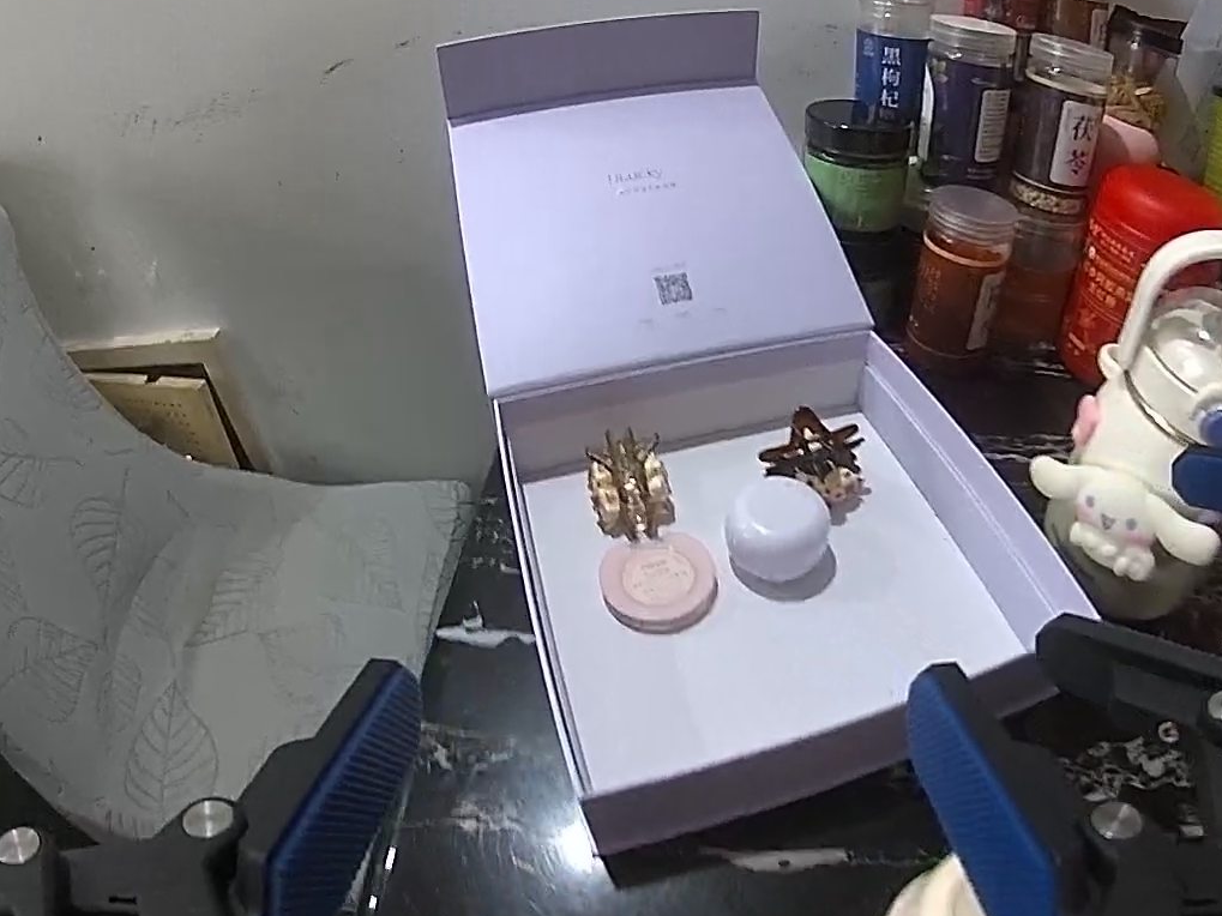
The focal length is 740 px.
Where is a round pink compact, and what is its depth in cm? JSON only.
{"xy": [660, 584], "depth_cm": 34.6}
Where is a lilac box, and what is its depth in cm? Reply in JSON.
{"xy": [660, 276], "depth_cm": 41.2}
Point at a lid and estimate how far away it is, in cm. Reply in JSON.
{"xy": [639, 216], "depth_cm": 42.7}
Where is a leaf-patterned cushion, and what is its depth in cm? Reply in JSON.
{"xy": [139, 616], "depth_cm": 61.4}
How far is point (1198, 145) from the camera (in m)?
0.46
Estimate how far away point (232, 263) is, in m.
0.67
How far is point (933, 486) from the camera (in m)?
0.38
